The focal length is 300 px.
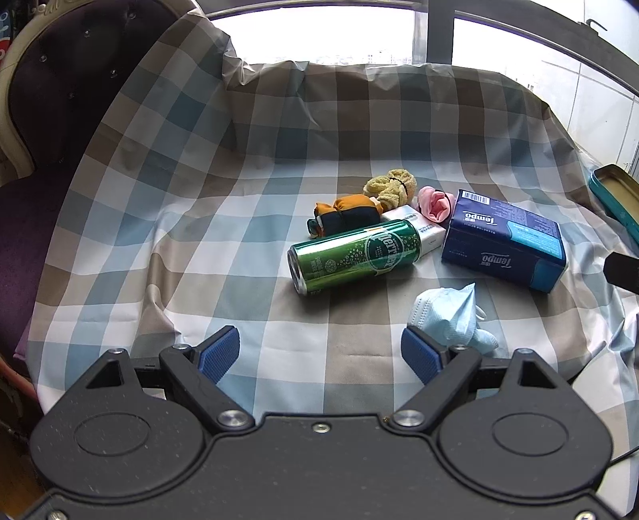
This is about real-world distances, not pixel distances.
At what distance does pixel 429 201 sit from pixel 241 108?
0.400m

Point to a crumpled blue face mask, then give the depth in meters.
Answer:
(453, 313), 0.233 meters

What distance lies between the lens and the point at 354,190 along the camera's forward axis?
1.592 feet

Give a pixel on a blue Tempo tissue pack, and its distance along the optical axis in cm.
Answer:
(503, 239), 29.5 cm

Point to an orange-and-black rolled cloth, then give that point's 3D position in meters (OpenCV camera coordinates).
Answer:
(345, 215), at (0.028, -0.058, 0.371)

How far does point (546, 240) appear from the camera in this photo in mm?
285

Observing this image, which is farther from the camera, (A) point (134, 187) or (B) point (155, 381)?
(A) point (134, 187)

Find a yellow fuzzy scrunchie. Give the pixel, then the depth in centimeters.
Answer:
[389, 186], 40.9 centimeters

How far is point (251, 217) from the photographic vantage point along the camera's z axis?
442 millimetres

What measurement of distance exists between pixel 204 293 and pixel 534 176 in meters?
0.664

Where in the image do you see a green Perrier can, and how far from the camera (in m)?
(356, 255), 0.302 m

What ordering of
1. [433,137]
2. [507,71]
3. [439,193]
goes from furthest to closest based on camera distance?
[507,71]
[433,137]
[439,193]

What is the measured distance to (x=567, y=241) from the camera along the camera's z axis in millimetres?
358

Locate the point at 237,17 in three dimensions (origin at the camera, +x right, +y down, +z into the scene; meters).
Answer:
(-0.240, -0.679, 0.599)

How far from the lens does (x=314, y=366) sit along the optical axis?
10.38 inches

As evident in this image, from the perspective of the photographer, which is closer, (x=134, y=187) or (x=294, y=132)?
(x=134, y=187)

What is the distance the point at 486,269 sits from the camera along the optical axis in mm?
326

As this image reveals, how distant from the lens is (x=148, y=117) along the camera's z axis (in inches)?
16.74

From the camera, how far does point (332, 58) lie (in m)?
0.682

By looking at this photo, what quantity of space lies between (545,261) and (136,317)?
0.484 m

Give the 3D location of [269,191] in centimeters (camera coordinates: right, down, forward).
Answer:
(-9.2, -12.1, 49.8)

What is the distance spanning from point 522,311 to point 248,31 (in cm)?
89.1

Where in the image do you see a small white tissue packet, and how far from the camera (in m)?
(423, 230), 0.353 m
